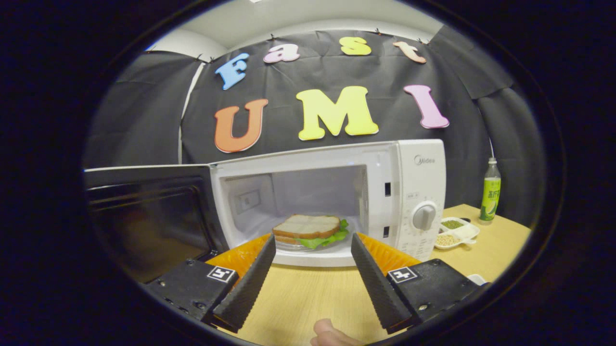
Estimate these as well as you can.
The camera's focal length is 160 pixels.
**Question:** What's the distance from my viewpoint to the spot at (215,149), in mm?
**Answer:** 658 mm

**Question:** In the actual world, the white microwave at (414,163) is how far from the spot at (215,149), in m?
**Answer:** 0.791 m

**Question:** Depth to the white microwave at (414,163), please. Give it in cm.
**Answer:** 17.2 cm

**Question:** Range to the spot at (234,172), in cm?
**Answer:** 25.2 cm

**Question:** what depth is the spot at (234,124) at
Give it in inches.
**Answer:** 26.0 in

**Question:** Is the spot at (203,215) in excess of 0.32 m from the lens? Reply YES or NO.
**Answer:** NO

